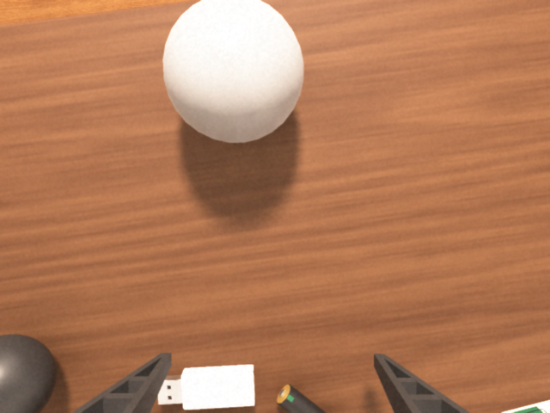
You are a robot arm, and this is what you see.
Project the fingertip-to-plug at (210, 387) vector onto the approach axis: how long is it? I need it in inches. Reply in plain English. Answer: Estimated 0.7 in.
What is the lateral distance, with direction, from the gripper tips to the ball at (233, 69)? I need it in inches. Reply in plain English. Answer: It's 0.5 in to the left.
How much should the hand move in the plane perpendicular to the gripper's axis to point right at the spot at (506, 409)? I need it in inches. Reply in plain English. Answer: 4.7 in to the right and 1.7 in down to line up with the spot at (506, 409).
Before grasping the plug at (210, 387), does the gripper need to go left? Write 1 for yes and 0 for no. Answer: 1
